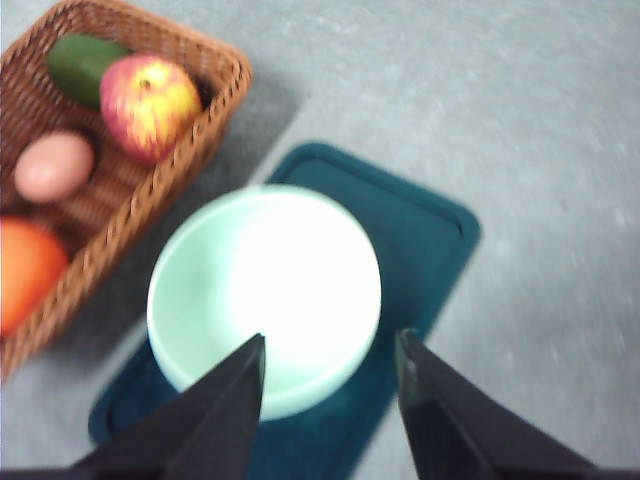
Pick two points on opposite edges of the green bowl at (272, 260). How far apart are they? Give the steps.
Actual size ≈ 13.3 cm
Edges: (158, 260), (374, 335)
Size in pixels = √((374 − 158)² + (335 − 260)²) = 229 px
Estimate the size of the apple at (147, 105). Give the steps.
Actual size ≈ 6.6 cm
Edges: (105, 73), (182, 132)
Size in pixels = √((182 − 105)² + (132 − 73)²) = 97 px
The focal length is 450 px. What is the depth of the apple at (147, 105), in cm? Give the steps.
Distance from the camera = focal length × actual size / size in pixels = 450 × 6.6 / 97 = 30.6 cm
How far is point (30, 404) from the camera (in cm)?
30.4
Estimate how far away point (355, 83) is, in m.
0.40
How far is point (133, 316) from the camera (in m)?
0.32
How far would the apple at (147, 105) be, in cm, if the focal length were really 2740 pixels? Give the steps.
Distance from the camera = focal length × actual size / size in pixels = 2740 × 6.6 / 97 = 186.4 cm
